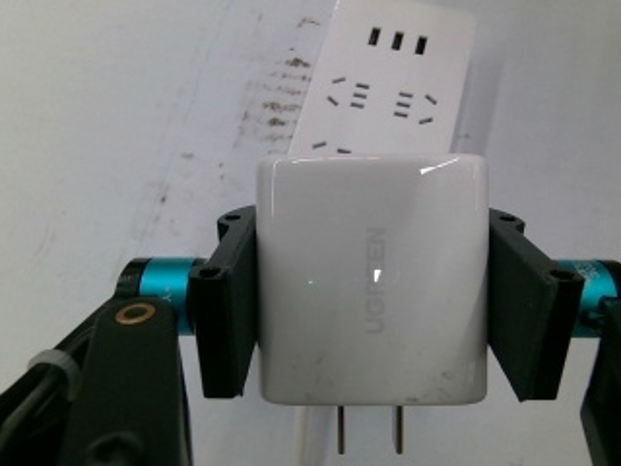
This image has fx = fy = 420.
Relative to the camera, is the white charger block @ (x=369, y=282) nearer than the surface at (x=307, y=105)? Return a boolean. true
Does the surface at (x=449, y=381) or the surface at (x=288, y=49) sit farther from the camera? the surface at (x=288, y=49)
What depth does the camera see the surface at (x=115, y=354) at? A rough figure will do. 6 cm
